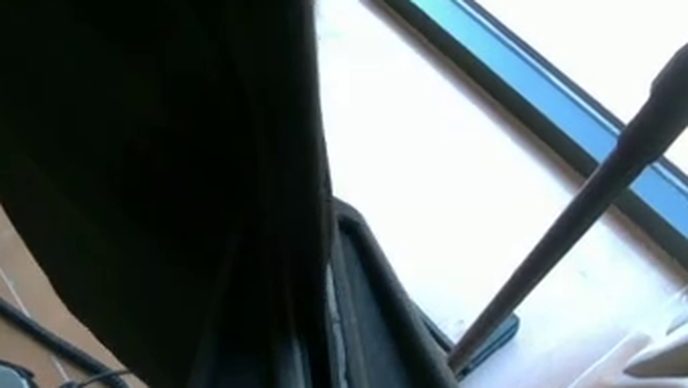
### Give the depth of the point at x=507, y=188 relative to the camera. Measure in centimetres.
Depth: 124.4 cm.

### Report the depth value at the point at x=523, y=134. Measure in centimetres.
130.3 cm or so.

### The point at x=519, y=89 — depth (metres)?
About 1.280 m from the camera.

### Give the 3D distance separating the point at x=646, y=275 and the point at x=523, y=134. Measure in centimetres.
My estimate is 32.9 cm.

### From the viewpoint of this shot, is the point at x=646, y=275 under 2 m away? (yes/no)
Yes

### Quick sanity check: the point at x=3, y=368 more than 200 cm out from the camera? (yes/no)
No

